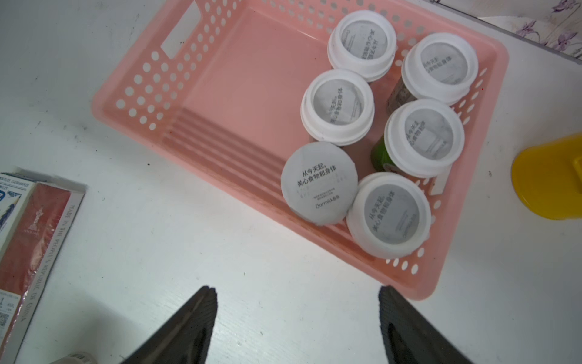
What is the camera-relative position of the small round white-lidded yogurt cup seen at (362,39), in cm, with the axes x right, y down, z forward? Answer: (7.5, -14.0, 21.7)
